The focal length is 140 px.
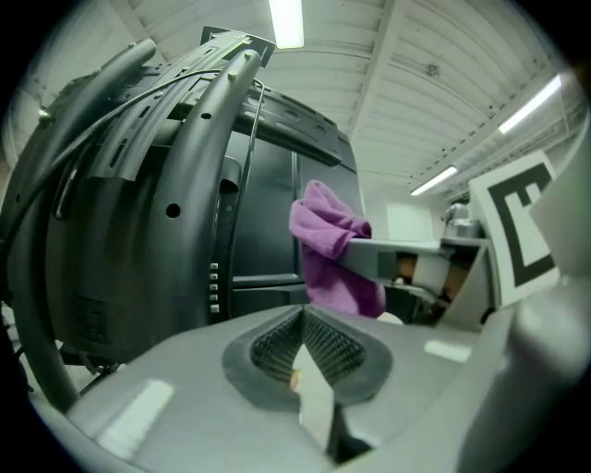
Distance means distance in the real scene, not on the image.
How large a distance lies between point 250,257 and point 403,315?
0.717 ft

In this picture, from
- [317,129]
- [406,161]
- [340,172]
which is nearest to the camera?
[317,129]

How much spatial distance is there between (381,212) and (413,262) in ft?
11.344

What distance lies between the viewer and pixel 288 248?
257mm

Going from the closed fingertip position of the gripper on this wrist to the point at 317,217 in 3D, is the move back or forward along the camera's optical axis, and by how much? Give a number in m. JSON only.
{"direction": "forward", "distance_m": 0.027}

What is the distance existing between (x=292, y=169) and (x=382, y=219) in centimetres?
327.6

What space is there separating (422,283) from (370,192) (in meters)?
3.528

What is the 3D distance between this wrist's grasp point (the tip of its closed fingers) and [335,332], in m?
0.041

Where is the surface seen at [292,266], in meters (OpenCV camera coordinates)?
(-0.009, 0.056, 0.254)

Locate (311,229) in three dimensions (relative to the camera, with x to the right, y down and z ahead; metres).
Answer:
(0.014, -0.006, 0.130)

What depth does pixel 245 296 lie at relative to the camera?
7.84 inches

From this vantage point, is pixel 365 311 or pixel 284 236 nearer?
pixel 365 311

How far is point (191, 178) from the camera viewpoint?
3.25 inches

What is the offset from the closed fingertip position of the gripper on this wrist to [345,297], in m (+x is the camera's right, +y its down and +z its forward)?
(0.037, 0.004, 0.009)

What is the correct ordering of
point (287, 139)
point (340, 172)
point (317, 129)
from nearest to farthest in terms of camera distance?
point (287, 139), point (317, 129), point (340, 172)

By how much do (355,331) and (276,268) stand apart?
18.7cm

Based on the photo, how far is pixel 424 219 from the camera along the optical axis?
2784 millimetres

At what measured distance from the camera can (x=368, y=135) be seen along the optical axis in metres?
1.662

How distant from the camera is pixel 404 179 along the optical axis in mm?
2643

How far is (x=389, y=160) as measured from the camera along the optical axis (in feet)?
6.981

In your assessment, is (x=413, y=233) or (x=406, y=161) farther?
(x=413, y=233)

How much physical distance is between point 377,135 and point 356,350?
2.495 m

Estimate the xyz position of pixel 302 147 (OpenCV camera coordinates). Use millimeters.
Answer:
(9, -154, 217)

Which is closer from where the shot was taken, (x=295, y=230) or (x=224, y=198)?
(x=295, y=230)

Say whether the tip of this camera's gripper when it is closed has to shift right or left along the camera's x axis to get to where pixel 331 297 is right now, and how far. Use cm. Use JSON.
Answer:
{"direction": "right", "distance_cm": 2.4}

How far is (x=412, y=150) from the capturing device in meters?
1.750

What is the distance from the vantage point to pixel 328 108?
1319 mm
